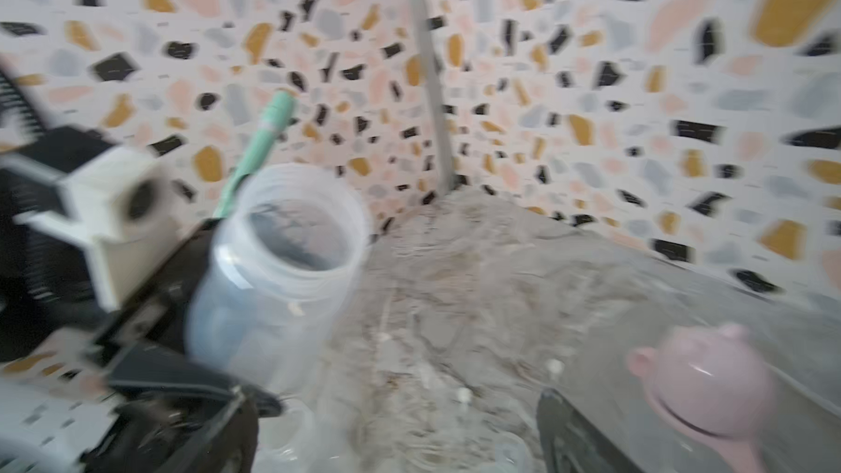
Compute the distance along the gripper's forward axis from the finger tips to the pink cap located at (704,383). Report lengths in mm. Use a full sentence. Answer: The forward distance from the fingertips along the gripper's pointing direction to the pink cap located at (704,383) is 96 millimeters.
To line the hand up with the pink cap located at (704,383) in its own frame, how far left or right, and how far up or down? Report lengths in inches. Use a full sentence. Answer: To line the gripper up with the pink cap located at (704,383) in its own frame, it should move 8.7 inches to the right and 4.2 inches down.
